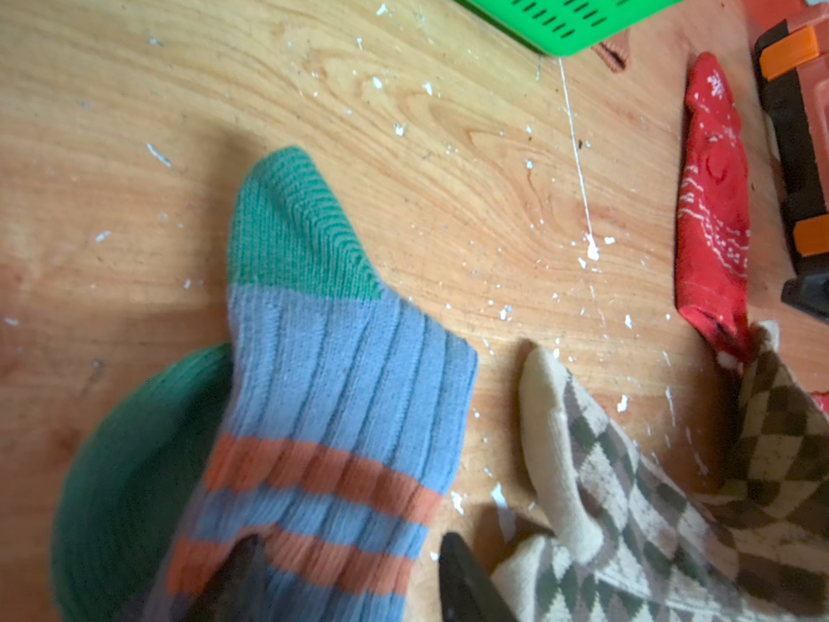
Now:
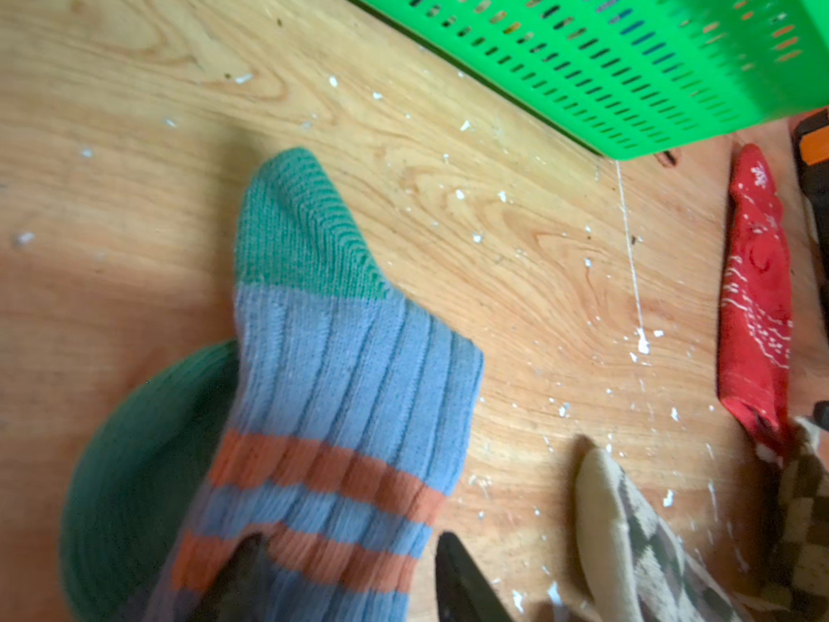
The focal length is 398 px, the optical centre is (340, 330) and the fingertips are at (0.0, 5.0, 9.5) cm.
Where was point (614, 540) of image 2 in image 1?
[552, 430]
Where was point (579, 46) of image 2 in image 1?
out of view
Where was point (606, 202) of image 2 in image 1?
[549, 104]
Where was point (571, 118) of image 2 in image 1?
[508, 8]
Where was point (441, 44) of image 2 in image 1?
out of view
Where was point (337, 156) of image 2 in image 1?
[224, 30]
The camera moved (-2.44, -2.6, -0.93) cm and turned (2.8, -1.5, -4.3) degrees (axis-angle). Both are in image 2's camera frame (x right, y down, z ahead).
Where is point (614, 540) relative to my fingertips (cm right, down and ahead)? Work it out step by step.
Same point in image 1: (552, 430)
Lens distortion: small, but non-square pixels can throw off triangulation
Depth by eye: about 14.7 cm
Right of the camera: about 10.1 cm
Down from the camera: about 7.3 cm
Offset = (right, down, depth) - fingertips = (10.1, 7.3, 14.7) - (0.0, 5.0, 9.5) = (10.1, 2.3, 5.2) cm
Between the fingers? no
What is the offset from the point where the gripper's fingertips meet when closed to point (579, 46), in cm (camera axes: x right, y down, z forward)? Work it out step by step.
Same point in image 1: out of view, so can't triangulate
Depth by eye: about 14.3 cm
Right of the camera: about 8.6 cm
Down from the camera: about -9.6 cm
Offset = (right, down, depth) - fingertips = (8.6, -9.6, 14.3) - (0.0, 5.0, 9.5) = (8.6, -14.6, 4.8) cm
Between the fingers? no
